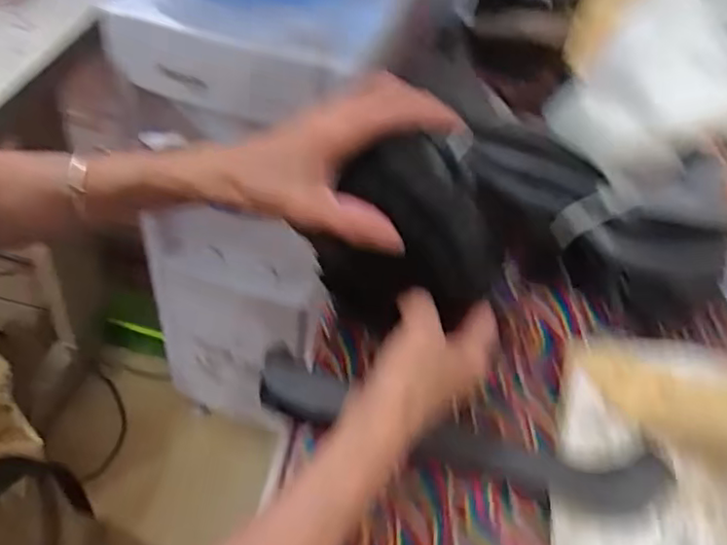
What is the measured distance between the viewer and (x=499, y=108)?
24.24 inches

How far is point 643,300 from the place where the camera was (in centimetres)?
54.9

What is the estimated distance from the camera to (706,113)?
550mm

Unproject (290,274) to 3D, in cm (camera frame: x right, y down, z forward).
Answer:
(-10.1, 0.3, 88.8)

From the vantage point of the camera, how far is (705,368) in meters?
0.509

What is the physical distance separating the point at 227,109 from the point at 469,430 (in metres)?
0.415

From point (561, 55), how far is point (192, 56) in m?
0.435

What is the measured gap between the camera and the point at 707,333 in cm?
57.2

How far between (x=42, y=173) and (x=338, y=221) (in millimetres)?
214

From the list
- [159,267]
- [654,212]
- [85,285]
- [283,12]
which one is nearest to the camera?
[654,212]

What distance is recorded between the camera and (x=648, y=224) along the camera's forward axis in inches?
20.60

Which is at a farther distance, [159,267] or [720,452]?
[159,267]

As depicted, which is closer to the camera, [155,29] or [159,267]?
[155,29]

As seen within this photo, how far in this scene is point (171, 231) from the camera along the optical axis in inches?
36.62

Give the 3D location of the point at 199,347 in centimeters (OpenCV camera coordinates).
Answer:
(-27.1, 12.5, 106.1)

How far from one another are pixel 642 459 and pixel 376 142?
0.289 metres

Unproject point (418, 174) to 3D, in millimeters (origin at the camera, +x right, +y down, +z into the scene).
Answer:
(36, -64, 430)

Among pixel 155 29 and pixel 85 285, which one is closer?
pixel 155 29

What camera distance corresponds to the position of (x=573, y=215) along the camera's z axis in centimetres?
53.8

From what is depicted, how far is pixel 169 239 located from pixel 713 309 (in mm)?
693

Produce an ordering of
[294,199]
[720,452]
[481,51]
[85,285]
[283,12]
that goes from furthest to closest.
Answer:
[85,285] → [481,51] → [283,12] → [720,452] → [294,199]

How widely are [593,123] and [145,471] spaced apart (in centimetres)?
103.3

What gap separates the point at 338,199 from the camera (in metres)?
0.412
